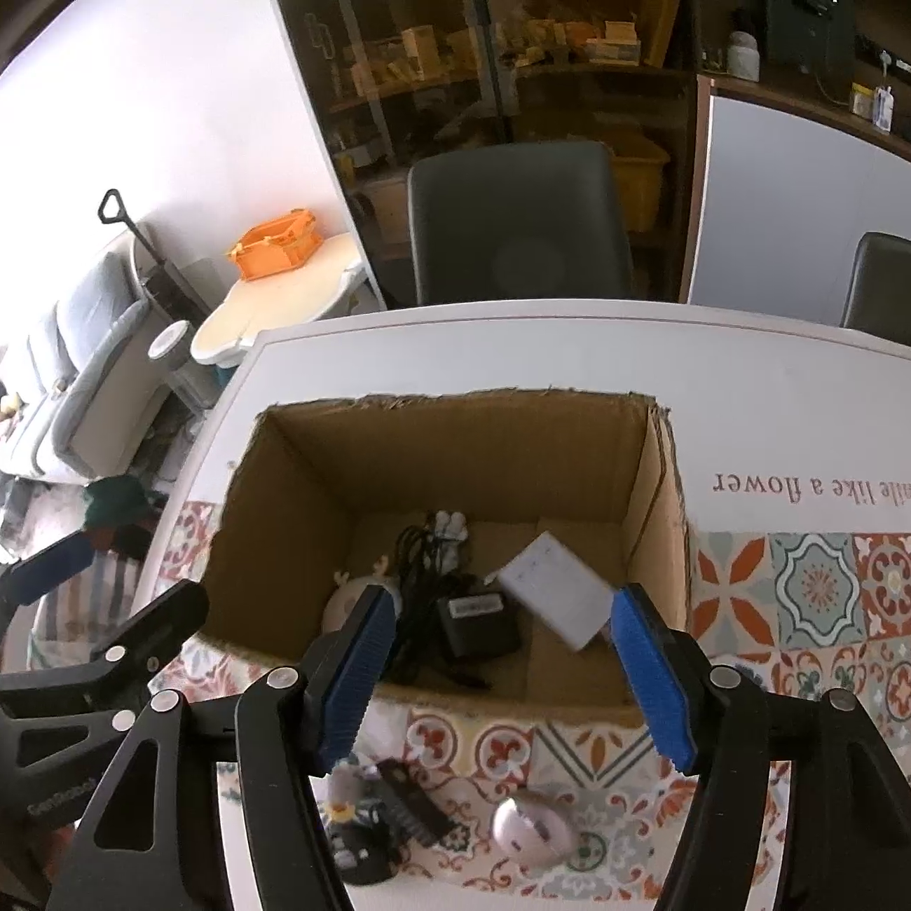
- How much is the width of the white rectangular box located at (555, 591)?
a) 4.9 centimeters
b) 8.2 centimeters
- a
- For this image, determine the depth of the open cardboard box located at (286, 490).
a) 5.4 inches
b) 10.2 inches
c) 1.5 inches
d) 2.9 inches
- b
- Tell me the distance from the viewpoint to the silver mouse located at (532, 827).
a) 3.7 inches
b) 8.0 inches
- b
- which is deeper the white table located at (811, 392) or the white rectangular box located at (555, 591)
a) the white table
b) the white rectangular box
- a
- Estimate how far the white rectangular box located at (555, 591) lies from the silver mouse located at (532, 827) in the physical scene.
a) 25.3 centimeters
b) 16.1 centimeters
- b
